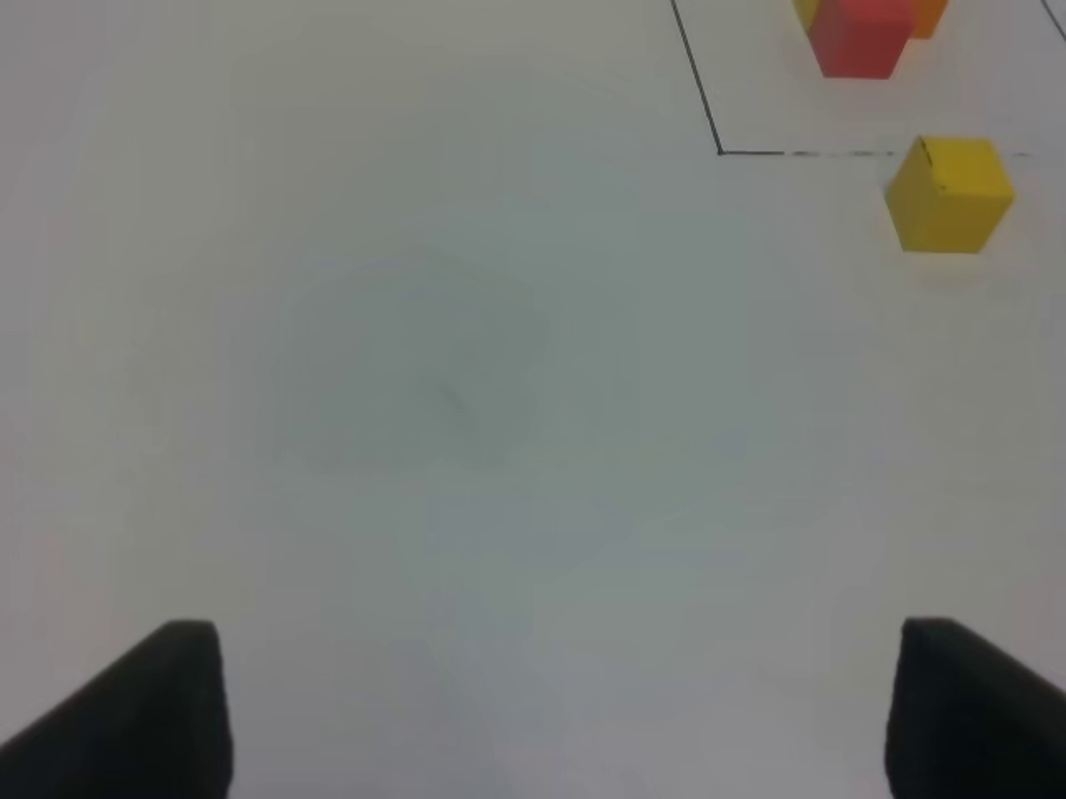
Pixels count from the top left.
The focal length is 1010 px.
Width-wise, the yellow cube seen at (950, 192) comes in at 60mm.
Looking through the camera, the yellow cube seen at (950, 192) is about 467mm away.
